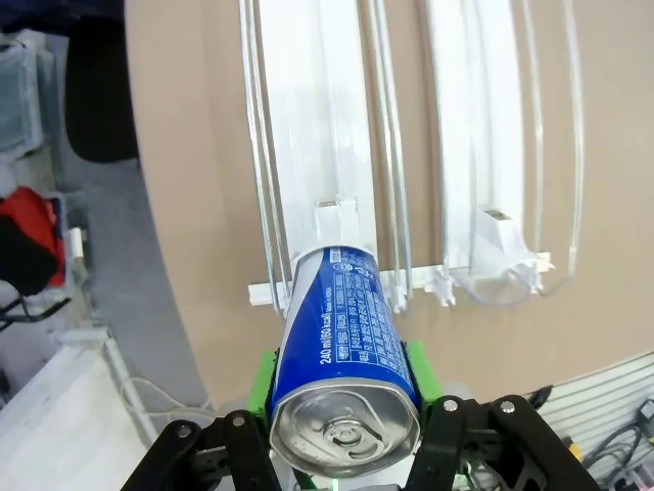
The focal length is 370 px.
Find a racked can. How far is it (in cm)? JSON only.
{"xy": [343, 411], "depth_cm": 10.7}
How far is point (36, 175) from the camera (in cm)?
108.7
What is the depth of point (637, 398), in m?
0.53
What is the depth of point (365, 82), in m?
0.23
